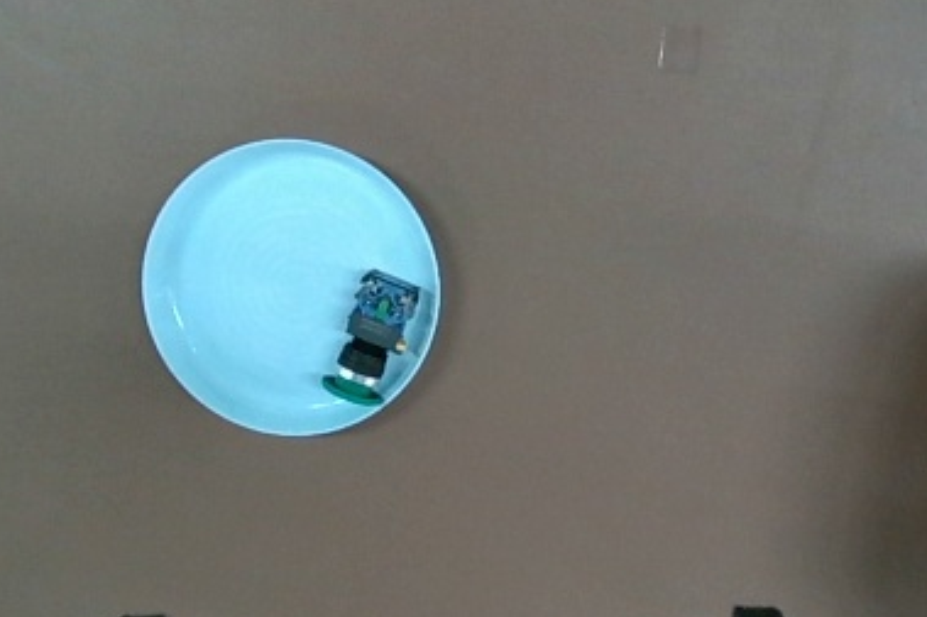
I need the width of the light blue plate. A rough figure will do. around 185 mm
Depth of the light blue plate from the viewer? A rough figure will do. around 595 mm
